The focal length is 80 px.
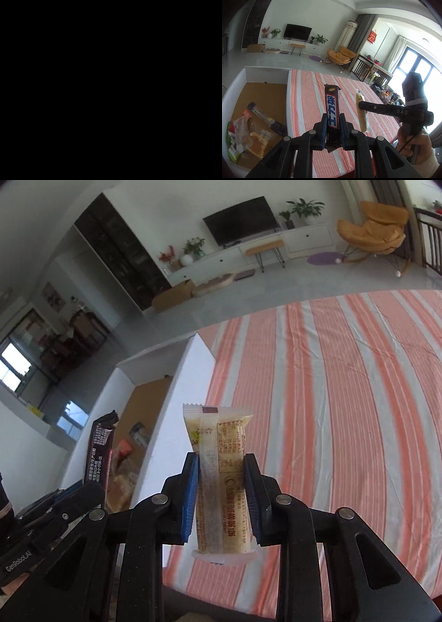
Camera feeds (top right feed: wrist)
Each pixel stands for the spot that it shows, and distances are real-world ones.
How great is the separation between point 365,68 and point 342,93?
1.98m

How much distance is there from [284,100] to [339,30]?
308.8 cm

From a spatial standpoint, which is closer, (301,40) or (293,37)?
(293,37)

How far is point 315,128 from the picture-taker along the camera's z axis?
0.312ft

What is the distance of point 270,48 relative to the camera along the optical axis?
1.81 meters

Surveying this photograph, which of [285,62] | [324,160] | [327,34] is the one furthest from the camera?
[327,34]

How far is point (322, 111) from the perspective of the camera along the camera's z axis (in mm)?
412

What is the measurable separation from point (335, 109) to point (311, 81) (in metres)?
0.49

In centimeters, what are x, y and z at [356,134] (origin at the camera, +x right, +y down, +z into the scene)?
(2.4, 4.2, 7.8)

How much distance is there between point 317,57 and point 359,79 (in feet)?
5.04

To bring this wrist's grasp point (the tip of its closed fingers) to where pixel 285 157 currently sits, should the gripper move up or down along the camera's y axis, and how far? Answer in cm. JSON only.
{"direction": "down", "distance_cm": 1.9}

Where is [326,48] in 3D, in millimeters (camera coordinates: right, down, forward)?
(-233, -1616, 2721)

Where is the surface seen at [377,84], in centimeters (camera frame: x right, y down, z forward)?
(67.2, -14.6, 115.5)

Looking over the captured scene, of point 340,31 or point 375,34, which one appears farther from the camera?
point 340,31

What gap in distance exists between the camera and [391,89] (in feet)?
3.88

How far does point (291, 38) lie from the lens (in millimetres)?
2045

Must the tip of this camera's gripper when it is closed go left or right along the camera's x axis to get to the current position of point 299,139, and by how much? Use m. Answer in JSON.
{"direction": "left", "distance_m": 0.035}

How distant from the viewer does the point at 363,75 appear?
7.518 ft

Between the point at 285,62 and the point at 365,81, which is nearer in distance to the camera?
the point at 285,62

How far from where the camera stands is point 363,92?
2.580ft

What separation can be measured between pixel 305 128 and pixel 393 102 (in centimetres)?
112.2

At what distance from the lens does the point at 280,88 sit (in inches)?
16.13

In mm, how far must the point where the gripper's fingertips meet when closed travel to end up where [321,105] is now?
318

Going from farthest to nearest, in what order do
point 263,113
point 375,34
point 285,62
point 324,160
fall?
point 375,34 > point 285,62 > point 263,113 > point 324,160

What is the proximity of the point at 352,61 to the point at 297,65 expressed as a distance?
174.9 centimetres

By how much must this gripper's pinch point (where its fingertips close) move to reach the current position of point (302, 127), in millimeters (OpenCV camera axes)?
(-122, 99, 172)

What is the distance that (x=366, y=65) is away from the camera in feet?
7.19
